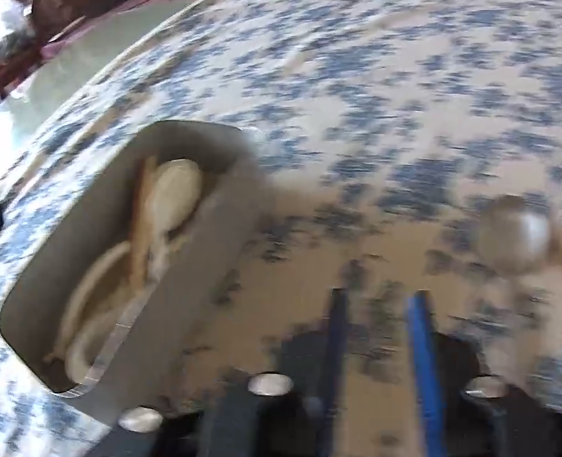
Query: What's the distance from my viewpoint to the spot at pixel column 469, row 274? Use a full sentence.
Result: The distance from the camera to the spot at pixel column 469, row 274 is 22.3 cm.
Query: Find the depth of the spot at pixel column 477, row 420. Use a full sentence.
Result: The range from the camera to the spot at pixel column 477, row 420 is 6.8 cm.
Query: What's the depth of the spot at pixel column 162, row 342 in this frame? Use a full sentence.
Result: The spot at pixel column 162, row 342 appears at a camera distance of 22.5 cm.
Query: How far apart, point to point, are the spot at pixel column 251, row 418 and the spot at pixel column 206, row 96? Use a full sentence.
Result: The real-world distance between the spot at pixel column 251, row 418 and the spot at pixel column 206, row 96 is approximately 42.3 cm.
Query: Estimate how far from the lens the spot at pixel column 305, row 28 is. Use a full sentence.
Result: The spot at pixel column 305, row 28 lies at roughly 51.1 cm from the camera.
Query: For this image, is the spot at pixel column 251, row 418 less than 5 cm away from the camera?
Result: no
